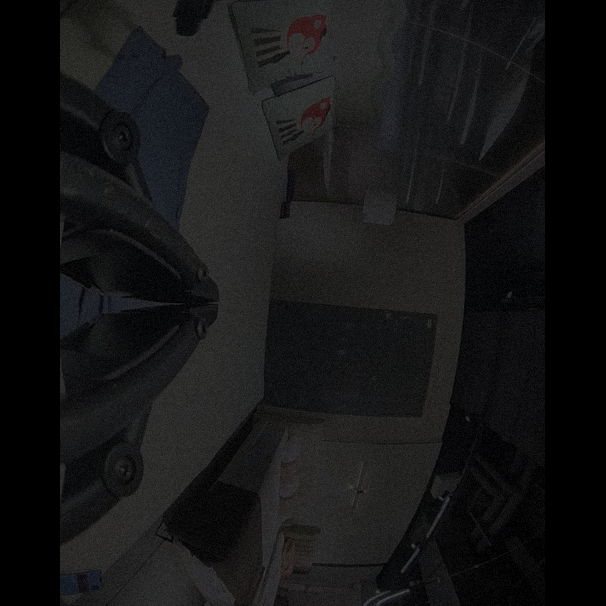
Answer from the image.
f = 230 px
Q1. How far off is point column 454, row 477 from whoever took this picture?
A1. 238 cm.

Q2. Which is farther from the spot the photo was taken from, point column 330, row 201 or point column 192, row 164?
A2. Point column 330, row 201.

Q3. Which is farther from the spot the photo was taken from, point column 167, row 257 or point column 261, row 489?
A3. Point column 261, row 489.

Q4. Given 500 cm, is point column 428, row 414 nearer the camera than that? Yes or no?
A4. Yes.

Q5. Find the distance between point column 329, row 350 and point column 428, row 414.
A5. 173 cm.

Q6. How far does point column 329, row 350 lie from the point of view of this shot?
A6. 285 cm.

